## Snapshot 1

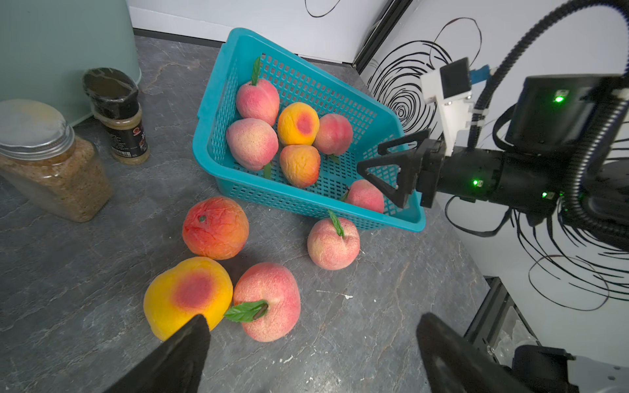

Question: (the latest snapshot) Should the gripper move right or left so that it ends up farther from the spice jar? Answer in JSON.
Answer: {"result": "right"}

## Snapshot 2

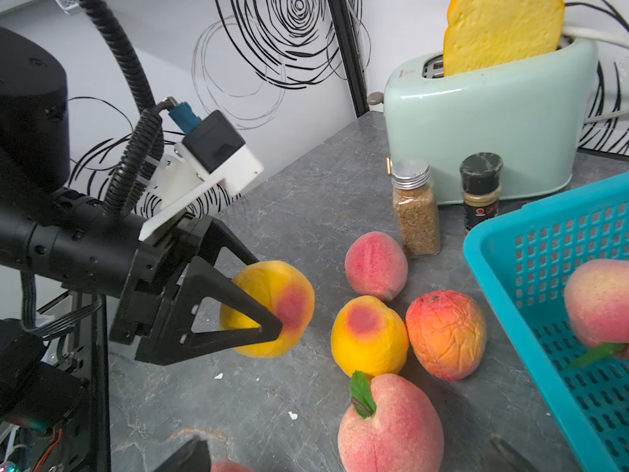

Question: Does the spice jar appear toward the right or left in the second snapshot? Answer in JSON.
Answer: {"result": "right"}

